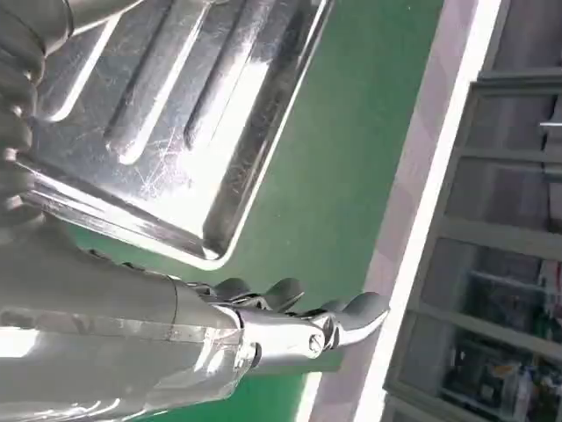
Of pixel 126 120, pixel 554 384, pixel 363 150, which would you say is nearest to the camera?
pixel 126 120

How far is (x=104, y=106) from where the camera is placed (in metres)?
0.205

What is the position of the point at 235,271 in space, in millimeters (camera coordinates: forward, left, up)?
(410, 49, -65)

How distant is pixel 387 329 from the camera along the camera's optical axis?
244.9 cm

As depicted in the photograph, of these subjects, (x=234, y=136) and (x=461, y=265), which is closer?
(x=234, y=136)

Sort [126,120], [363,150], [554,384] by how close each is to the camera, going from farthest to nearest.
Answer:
1. [554,384]
2. [363,150]
3. [126,120]

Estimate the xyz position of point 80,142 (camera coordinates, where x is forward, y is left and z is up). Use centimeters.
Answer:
(19.9, 10.5, 3.6)

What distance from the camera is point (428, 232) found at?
2580mm

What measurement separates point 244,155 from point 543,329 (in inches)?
104.90

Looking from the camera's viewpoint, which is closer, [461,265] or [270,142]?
[270,142]

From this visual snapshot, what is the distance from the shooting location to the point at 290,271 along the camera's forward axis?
19.11 inches

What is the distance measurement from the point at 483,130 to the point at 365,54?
2558 mm

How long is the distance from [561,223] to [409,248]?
37.32 inches

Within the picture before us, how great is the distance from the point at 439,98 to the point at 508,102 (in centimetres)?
54.7

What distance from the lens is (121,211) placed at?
219mm

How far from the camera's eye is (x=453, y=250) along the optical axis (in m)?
2.586

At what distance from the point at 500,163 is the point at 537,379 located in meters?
1.387

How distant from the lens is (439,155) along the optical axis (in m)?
2.620

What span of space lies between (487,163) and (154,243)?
286.9 centimetres

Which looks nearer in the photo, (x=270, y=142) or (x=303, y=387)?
(x=270, y=142)

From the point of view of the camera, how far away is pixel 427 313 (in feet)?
8.405

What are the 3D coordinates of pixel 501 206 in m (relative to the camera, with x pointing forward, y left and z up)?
(2.541, -1.502, 0.033)

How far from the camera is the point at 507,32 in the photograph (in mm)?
2797
